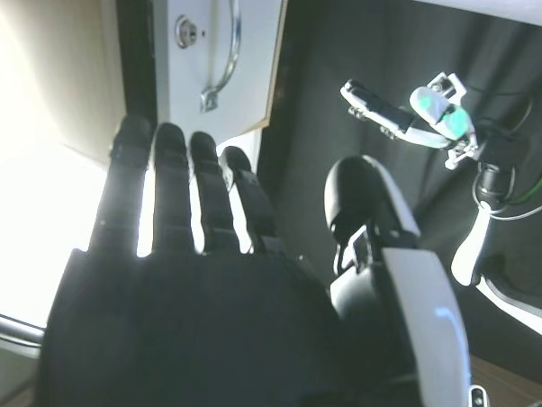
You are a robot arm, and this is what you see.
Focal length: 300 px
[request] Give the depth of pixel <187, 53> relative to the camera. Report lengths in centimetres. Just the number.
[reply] 23.4
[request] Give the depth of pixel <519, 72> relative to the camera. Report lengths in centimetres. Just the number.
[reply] 73.0
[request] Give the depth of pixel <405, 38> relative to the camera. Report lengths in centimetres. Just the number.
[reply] 83.5
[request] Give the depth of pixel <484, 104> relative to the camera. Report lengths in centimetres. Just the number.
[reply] 78.4
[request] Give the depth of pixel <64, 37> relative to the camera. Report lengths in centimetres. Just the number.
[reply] 22.9
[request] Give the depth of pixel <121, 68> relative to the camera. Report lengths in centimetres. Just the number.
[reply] 22.2
